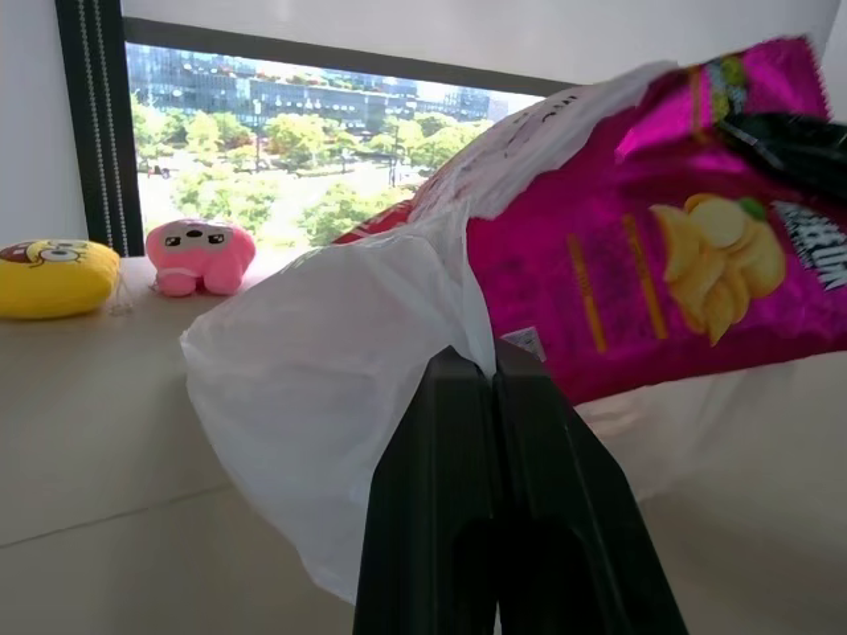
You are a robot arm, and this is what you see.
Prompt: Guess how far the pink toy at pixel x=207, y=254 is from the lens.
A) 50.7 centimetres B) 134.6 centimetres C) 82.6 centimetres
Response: A) 50.7 centimetres

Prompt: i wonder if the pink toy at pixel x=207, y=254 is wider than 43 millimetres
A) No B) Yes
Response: B) Yes

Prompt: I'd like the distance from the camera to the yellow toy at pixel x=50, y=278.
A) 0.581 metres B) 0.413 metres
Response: B) 0.413 metres

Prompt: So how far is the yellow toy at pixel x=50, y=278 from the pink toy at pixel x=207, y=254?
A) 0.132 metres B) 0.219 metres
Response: A) 0.132 metres

